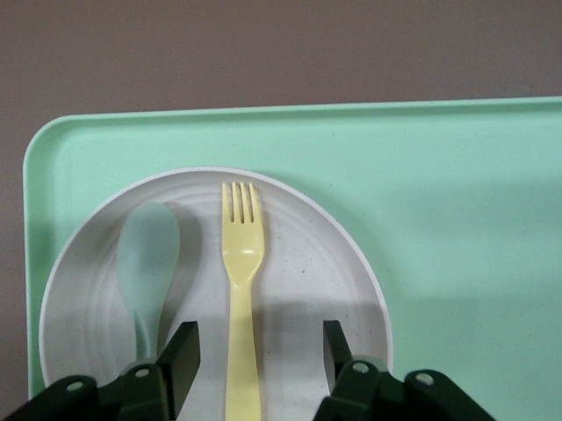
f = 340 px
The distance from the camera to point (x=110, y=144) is 0.217 m.
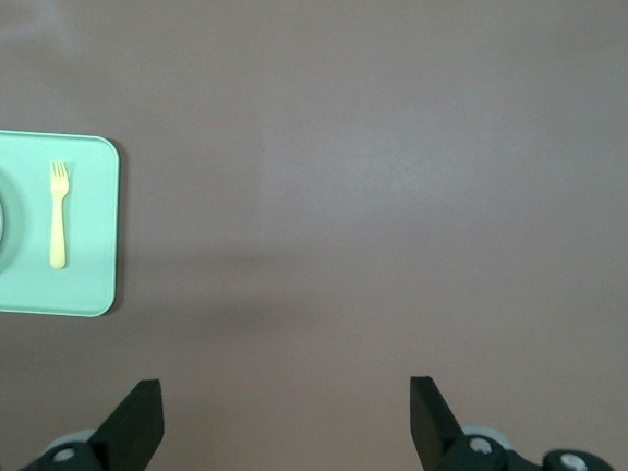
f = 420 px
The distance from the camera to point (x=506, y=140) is 0.610 m.
